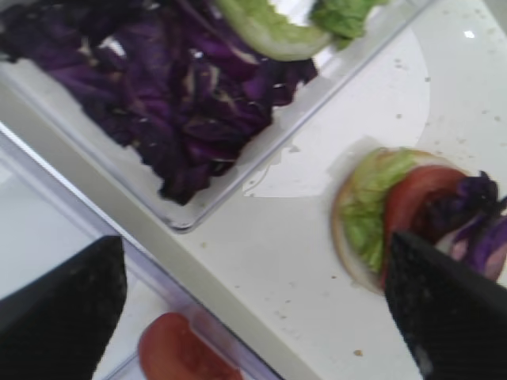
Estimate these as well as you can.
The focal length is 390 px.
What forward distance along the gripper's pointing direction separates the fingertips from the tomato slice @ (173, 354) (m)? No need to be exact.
Around 0.06 m
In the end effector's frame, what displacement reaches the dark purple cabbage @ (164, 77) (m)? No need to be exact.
Left by 0.05 m; up by 0.04 m; forward by 0.10 m
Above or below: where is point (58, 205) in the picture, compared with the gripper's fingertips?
Above
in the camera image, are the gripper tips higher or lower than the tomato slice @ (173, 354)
Higher
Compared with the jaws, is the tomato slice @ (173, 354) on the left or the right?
Left
